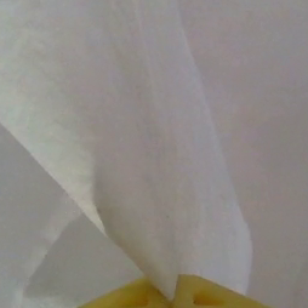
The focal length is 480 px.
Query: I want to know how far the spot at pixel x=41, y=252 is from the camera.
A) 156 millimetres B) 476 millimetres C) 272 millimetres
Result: C
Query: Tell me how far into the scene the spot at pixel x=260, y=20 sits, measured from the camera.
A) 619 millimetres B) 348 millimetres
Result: B
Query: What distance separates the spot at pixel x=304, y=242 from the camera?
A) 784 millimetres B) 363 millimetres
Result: B
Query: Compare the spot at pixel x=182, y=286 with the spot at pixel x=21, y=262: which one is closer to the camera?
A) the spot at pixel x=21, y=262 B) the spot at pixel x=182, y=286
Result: B
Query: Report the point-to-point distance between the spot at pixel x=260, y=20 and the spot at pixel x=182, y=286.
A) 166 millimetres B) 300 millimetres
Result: B
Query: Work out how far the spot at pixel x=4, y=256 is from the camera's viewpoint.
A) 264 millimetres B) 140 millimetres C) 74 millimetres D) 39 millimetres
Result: A
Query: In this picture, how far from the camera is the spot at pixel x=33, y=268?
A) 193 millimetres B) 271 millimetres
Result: B
